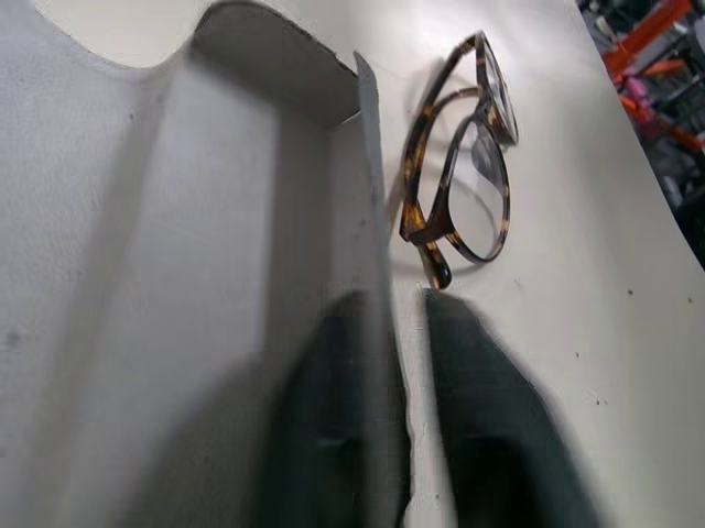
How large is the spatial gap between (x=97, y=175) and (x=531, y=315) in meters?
0.142

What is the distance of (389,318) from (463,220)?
0.272 ft

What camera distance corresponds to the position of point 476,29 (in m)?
0.241

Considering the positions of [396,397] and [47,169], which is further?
[47,169]

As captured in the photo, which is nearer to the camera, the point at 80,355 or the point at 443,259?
the point at 80,355

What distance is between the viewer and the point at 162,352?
97mm

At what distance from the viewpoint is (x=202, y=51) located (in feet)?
0.433

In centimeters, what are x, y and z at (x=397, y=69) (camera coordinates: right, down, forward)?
(1.9, -8.6, 19.0)

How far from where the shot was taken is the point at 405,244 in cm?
14.5

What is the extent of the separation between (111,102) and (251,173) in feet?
0.138

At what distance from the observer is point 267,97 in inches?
5.34

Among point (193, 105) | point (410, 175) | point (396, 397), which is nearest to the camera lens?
point (396, 397)

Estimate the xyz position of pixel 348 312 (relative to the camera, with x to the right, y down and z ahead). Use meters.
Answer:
(-0.001, 0.009, 0.085)

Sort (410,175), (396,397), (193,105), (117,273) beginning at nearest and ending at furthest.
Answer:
(396,397), (117,273), (193,105), (410,175)

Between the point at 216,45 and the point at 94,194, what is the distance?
56 mm

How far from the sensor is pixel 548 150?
21.1cm

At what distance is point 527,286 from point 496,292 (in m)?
0.016

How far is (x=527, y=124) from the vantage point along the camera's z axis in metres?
0.214

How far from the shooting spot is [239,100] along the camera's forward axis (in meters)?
0.135

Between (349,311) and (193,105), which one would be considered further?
(193,105)

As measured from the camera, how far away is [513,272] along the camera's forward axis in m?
0.162

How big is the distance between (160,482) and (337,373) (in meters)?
0.047

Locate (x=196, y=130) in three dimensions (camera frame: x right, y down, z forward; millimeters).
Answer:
(-46, -40, 128)
